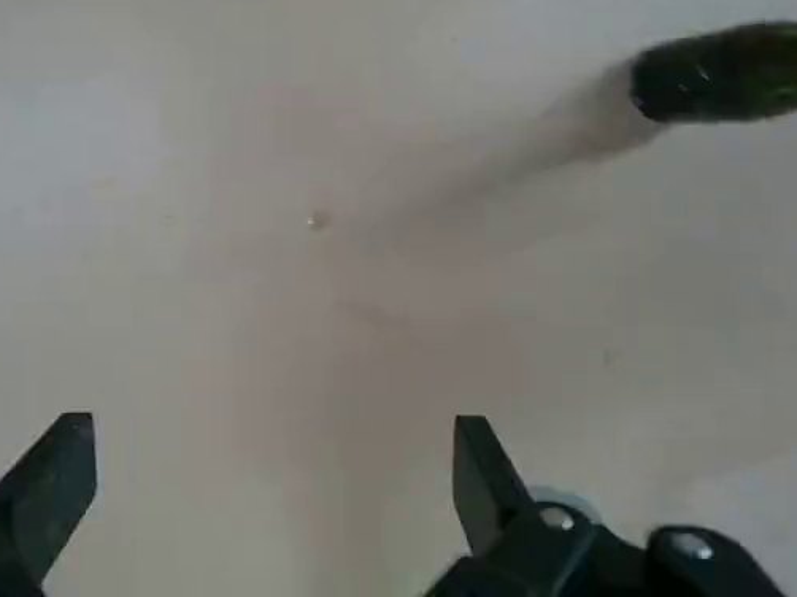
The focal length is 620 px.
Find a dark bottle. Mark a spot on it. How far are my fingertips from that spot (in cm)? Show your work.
Where the fingertips would meet: at (278, 424), depth ≈ 15.6 cm
Dark bottle: at (746, 72), depth ≈ 51.2 cm
Forward = object depth − fingertip depth = 51.2 − 15.6 = 35.6 cm
Right of the fingertips ≈ 37.4 cm
Down from the fingertips ≈ -17.9 cm
Distance = √(forward² + right² + down²) = √(35.6² + 37.4² + (-17.9)²) = 54.6 cm
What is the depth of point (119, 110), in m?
0.599
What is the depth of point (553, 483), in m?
0.700
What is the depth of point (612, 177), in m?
0.659
